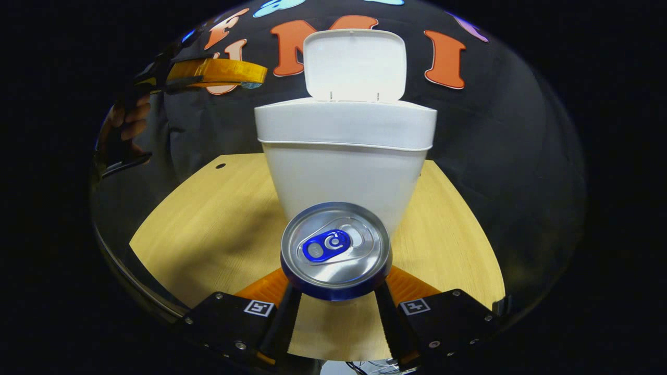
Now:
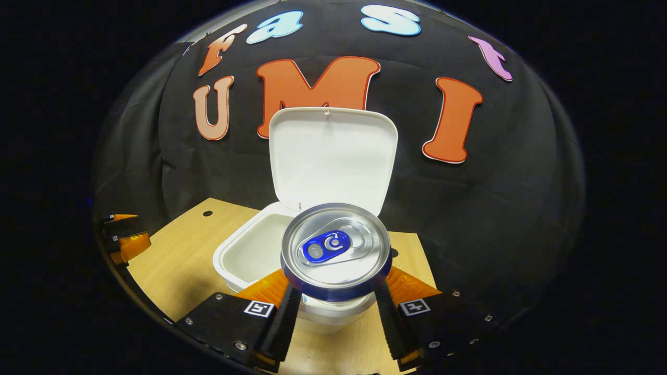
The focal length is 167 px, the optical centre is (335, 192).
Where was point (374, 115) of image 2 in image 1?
[388, 33]
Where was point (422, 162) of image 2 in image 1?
[427, 85]
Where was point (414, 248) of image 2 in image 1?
[437, 174]
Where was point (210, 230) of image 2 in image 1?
[223, 179]
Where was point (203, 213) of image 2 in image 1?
[215, 167]
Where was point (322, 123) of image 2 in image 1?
[347, 38]
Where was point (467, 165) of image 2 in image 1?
[466, 91]
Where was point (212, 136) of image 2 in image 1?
[223, 90]
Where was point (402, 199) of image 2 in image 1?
hidden
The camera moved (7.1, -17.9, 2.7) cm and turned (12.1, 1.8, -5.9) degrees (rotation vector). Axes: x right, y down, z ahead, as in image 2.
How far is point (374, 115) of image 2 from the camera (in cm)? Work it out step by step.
In image 1: (388, 33)
Lens distortion: too large to triangulate
Estimated depth: about 19.7 cm
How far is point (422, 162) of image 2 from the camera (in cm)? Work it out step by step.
In image 1: (427, 85)
Lens distortion: too large to triangulate
Estimated depth: about 45.4 cm
